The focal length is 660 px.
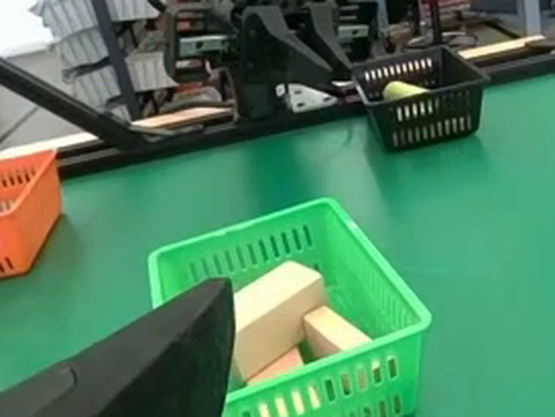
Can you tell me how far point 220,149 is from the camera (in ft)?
2.234

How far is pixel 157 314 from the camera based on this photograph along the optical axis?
0.303 feet

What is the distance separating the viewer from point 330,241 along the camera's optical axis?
385mm

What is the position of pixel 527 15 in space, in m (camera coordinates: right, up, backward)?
(0.954, 0.738, -2.401)

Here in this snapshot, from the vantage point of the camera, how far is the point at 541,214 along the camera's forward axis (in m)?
0.423

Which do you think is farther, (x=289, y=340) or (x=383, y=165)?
(x=383, y=165)

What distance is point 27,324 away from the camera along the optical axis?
0.453 m

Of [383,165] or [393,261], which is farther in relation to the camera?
[383,165]

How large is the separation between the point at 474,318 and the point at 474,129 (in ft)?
0.875

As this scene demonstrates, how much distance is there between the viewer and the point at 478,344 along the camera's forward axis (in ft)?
1.073

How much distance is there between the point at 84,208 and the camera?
61.6 cm

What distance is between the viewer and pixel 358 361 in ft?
0.863

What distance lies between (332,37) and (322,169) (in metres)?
0.126

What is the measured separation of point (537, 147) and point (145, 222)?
32.8 centimetres

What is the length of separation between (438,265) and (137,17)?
2.323 metres

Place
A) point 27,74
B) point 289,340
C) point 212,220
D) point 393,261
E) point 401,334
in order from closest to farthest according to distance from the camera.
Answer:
1. point 401,334
2. point 289,340
3. point 393,261
4. point 212,220
5. point 27,74

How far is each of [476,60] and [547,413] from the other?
529 mm

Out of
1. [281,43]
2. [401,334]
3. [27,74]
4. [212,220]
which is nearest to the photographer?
[401,334]

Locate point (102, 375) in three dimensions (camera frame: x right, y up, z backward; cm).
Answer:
(-1.8, -1.8, -7.4)

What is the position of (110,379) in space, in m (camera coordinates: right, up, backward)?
(-0.017, -0.018, -0.072)

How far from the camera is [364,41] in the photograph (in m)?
0.577

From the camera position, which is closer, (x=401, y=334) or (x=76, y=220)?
(x=401, y=334)

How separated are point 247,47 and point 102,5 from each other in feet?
7.000
